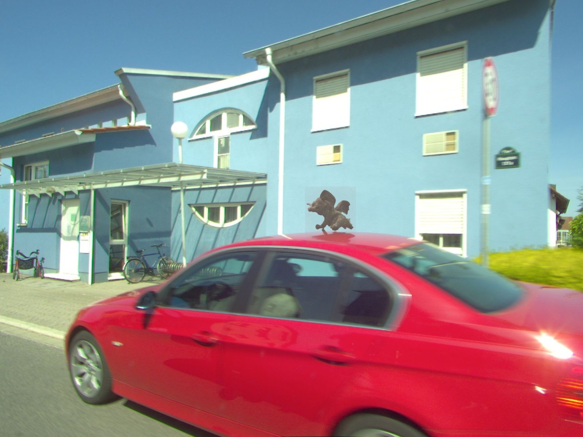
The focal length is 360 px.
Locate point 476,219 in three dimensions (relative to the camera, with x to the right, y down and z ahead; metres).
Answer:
(3.47, 0.01, 6.48)

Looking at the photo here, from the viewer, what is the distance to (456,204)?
680 cm

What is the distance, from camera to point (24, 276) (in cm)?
1128

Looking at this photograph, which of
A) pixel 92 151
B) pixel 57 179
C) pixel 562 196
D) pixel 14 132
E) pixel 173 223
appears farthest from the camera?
pixel 562 196

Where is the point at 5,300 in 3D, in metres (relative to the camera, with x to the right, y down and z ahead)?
(-5.77, 1.60, 7.63)

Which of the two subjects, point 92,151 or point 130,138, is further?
point 130,138

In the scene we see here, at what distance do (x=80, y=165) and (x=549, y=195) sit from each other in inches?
449

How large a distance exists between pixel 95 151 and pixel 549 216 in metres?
10.7

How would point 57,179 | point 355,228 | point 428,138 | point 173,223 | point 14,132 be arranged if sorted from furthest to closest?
point 14,132 > point 173,223 > point 57,179 > point 355,228 > point 428,138

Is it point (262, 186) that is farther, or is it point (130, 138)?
point (130, 138)

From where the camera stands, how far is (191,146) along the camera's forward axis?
38.5 ft

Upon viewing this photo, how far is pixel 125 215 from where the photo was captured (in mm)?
11052

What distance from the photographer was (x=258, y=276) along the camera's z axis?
3973 millimetres

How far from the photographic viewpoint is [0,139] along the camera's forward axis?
57.5ft

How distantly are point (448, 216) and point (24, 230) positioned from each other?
42.4ft

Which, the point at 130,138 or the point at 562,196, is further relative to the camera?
the point at 562,196

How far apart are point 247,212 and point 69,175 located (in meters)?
4.37

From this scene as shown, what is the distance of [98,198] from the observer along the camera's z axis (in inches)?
401

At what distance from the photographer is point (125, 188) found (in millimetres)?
10787

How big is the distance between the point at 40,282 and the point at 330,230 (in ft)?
26.6

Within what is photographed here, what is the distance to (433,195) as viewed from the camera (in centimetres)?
699

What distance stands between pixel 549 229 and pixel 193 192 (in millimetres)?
9480

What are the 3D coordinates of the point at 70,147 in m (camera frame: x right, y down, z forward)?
(-6.36, -1.97, 10.86)
